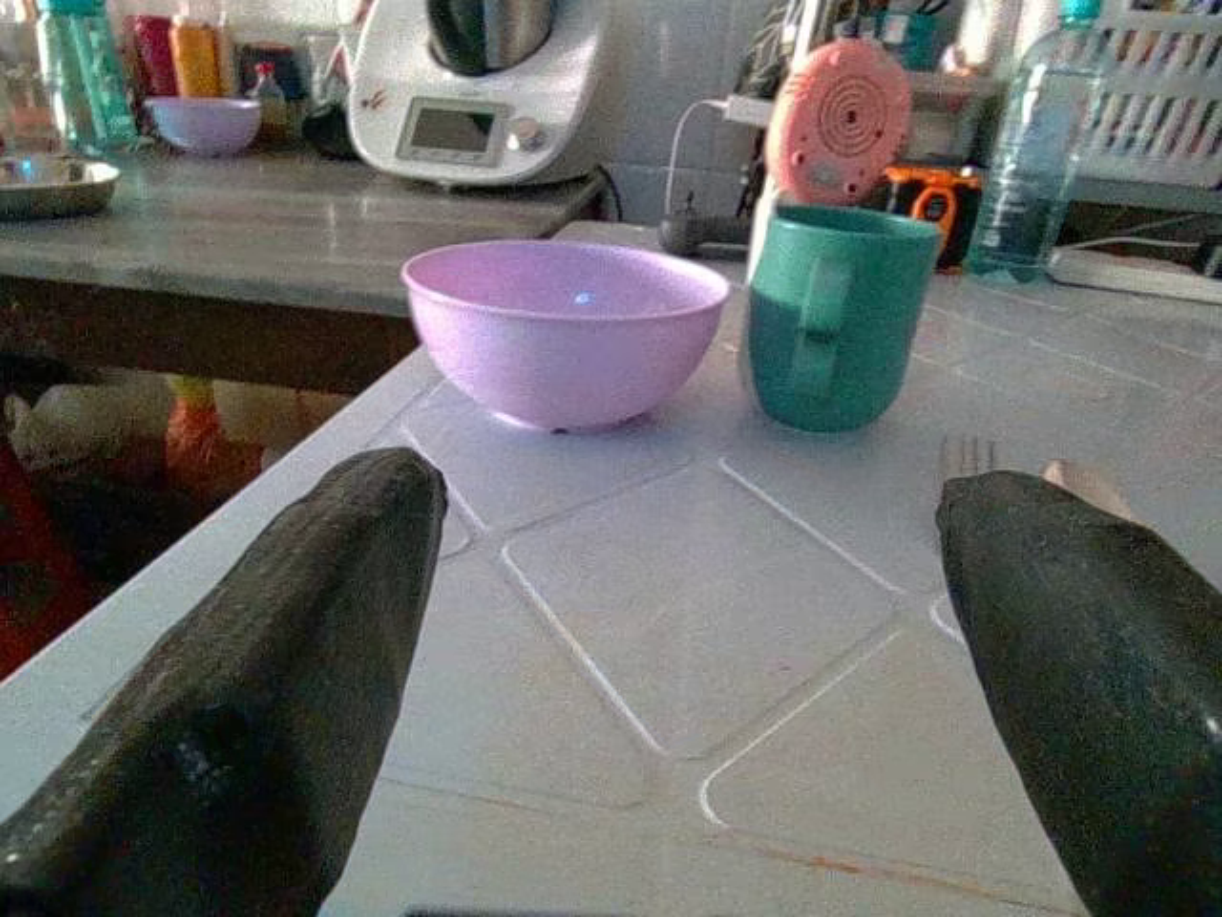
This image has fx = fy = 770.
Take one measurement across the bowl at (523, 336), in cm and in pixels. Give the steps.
True size ~ 12.0 cm
Opposite edges: (419, 336), (713, 336)
Apparent size = 713 - 419 = 294 px
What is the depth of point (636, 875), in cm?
15.4
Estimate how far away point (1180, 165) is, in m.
0.727
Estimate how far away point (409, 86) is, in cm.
89.1
